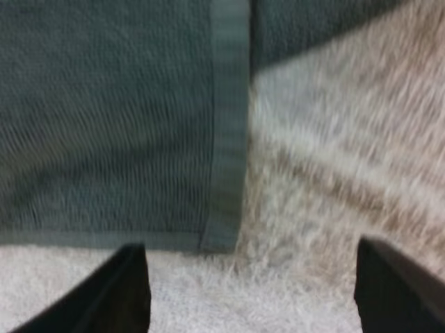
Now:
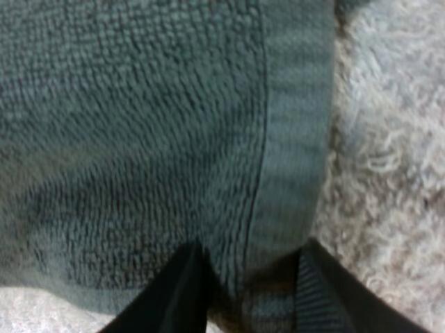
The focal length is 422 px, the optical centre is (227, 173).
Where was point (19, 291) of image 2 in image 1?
[0, 253]
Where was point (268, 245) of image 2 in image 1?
[202, 200]
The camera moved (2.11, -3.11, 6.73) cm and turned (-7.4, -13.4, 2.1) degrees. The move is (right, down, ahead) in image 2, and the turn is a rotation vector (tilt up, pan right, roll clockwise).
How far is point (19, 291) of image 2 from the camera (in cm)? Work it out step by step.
Same point in image 1: (0, 253)
Lens distortion: small
With the camera's turn undone = (0, 253) rotated by (7.4, 13.4, -2.1) degrees = (119, 199)
Shift in x = 119 - 19 = 100 px
Pixels from centre = 119 - 227 = -108 px
Depth = (focal length * move right - pixels from centre * move ahead) / shift = (422 * 2.11 - (-108) * 6.73) / 100 = (890.42 - (-726.84)) / 100 = 1617.26 / 100 = 16.2 cm
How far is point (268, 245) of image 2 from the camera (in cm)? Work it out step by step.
Same point in image 1: (202, 200)
Lens distortion: small
With the camera's turn undone = (202, 200) rotated by (7.4, 13.4, -2.1) degrees = (302, 144)
Shift in y = 144 - 245 = -101 px
Pixels from centre = 144 - 173 = -29 px
Depth = (focal length * move down - pixels from centre * move ahead) / shift = (422 * (-3.11) - (-29) * 6.73) / (-101) = (-1312.42 - (-195.17)) / (-101) = -1117.25 / (-101) = 11.1 cm
